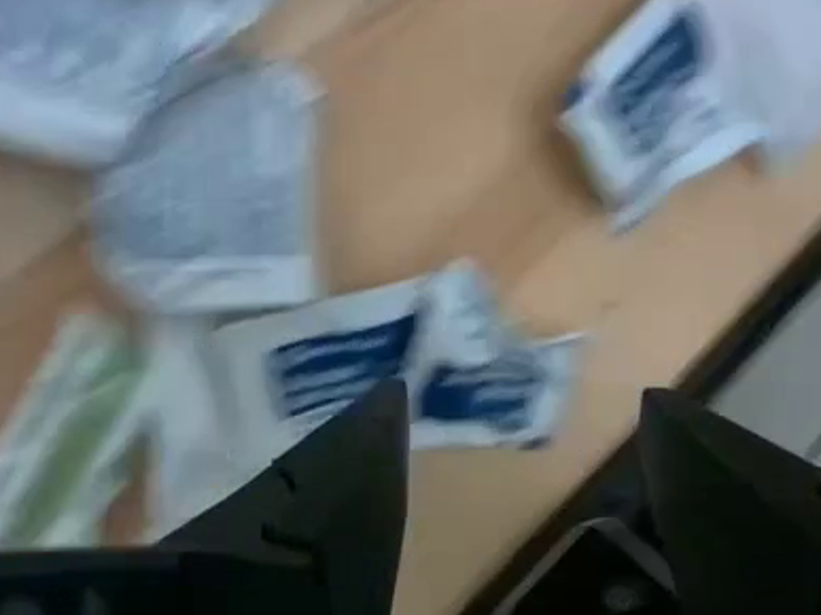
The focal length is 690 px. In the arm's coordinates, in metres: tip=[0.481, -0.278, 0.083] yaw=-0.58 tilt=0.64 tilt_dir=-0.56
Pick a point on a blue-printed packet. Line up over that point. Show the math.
Blue-printed packet: at (391, 357)
Spot straight below the gripper: (391, 329)
Offset right in the picture ≈ -0.001 m
Offset up in the picture ≈ -0.006 m
Picture right, in the arm's axes = (cos(yaw), sin(yaw)) = (cos(-0.58), sin(-0.58)) = (0.836, -0.548)
Picture up, in the arm's axes = (-sin(yaw), cos(yaw)) = (0.548, 0.836)
Move = offset right × picture right + offset up × picture up = -0.001 × (0.836, -0.548) + (-0.006) × (0.548, 0.836) = (-0.004, -0.004) m
Goal = tip + move = (0.481, -0.278) + (-0.004, -0.004) = (0.477, -0.282) m
Length of the move = √((-0.004)² + (-0.004)²) = 0.006 m
Lined up before the move (within 0.02 m)? 0.006 < 0.02, so yes
